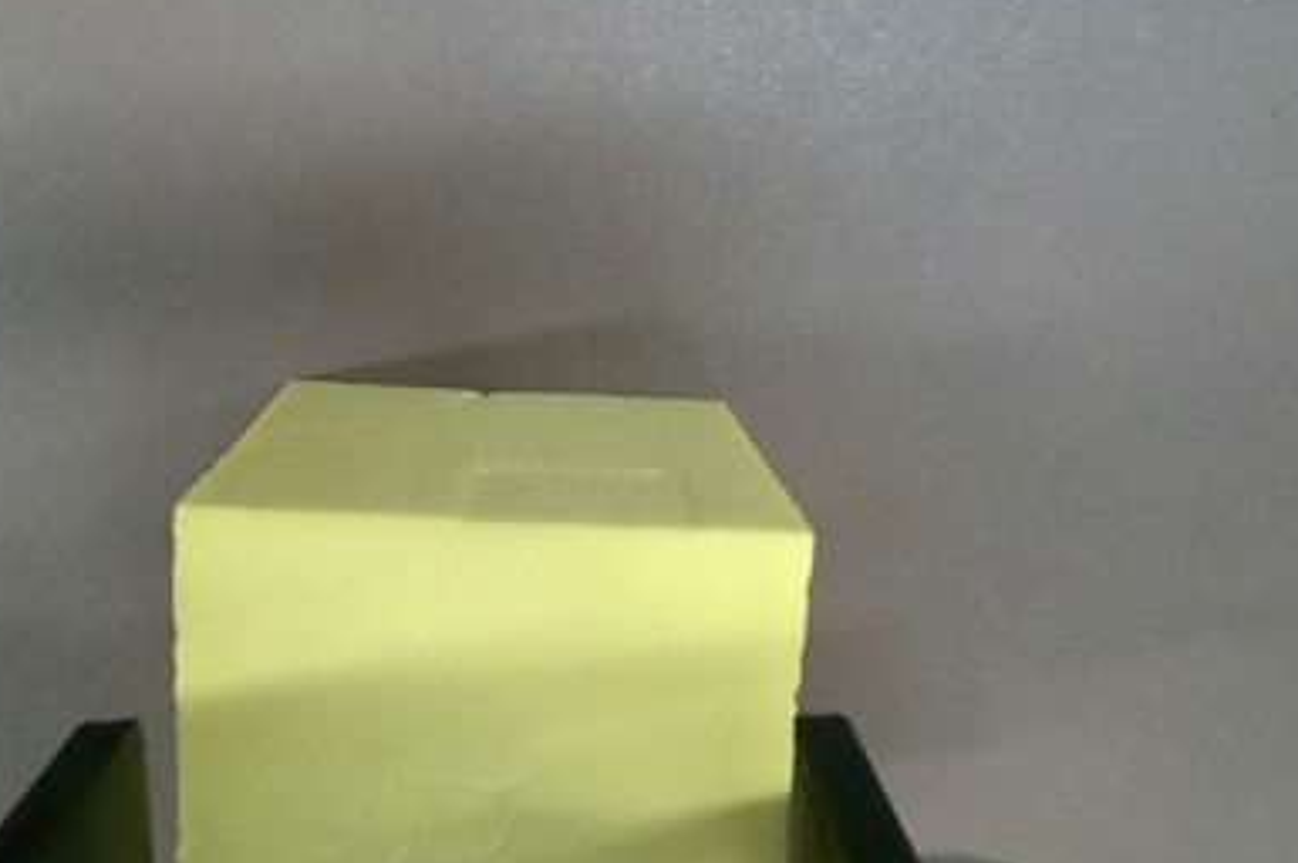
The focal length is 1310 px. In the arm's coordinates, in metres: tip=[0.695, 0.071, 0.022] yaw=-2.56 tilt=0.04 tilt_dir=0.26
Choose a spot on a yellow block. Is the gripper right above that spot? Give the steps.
Yellow block: at (487, 736)
Where the gripper would land: (465, 759)
Error right in the image ≈ 0.005 m
Error up in the image ≈ 0.019 m
Image right, in the arm's axes = (cos(yaw), sin(yaw)) = (cos(-2.56), sin(-2.56)) = (-0.836, -0.549)
Image up, in the arm's axes = (-sin(yaw), cos(yaw)) = (0.549, -0.836)
Move = error right * image right + error up * image up = 0.005 * (-0.836, -0.549) + 0.019 * (0.549, -0.836) = (0.006, -0.019) m
Target = tip + move = (0.695, 0.071) + (0.006, -0.019) = (0.701, 0.052) m
Length of the move = sqrt(0.006^2 + (-0.019)^2) = 0.01992 m
Lined up (within 0.02 m)? 0.01992 < 0.02, so yes
